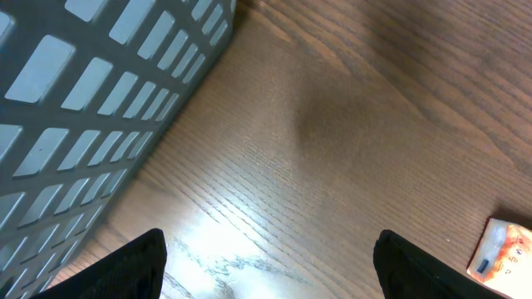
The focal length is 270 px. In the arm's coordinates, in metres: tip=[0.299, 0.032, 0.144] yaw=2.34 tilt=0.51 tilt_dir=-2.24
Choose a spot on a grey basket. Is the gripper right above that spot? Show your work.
Grey basket: pixel (108, 59)
Where the gripper would land: (277, 194)
Offset right in the image ≈ -0.072 m
Offset up in the image ≈ 0.074 m
Image right, in the arm's axes = (cos(yaw), sin(yaw)) = (cos(2.34), sin(2.34)) = (-0.696, 0.718)
Image up, in the arm's axes = (-sin(yaw), cos(yaw)) = (-0.718, -0.696)
Move = offset right · image right + offset up · image up = -0.072 · (-0.696, 0.718) + 0.074 · (-0.718, -0.696) = (-0.003, -0.103) m
Target = tip + move = (0.299, 0.032) + (-0.003, -0.103) = (0.296, -0.071) m
Length of the move = √((-0.003)² + (-0.103)²) = 0.103 m
Lined up (within 0.02 m)? 0.103 ≥ 0.02, so no
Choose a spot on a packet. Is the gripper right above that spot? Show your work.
Packet: pixel (499, 268)
Where the gripper would land: (277, 194)
Offset right in the image ≈ 0.181 m
Offset up in the image ≈ -0.054 m
Image right, in the arm's axes = (cos(yaw), sin(yaw)) = (cos(2.34), sin(2.34)) = (-0.696, 0.718)
Image up, in the arm's axes = (-sin(yaw), cos(yaw)) = (-0.718, -0.696)
Move = offset right · image right + offset up · image up = 0.181 · (-0.696, 0.718) + (-0.054) · (-0.718, -0.696) = (-0.087, 0.168) m
Target = tip + move = (0.299, 0.032) + (-0.087, 0.168) = (0.212, 0.200) m
Length of the move = √((-0.087)² + 0.168²) = 0.189 m
Lined up (within 0.02 m)? 0.189 ≥ 0.02, so no
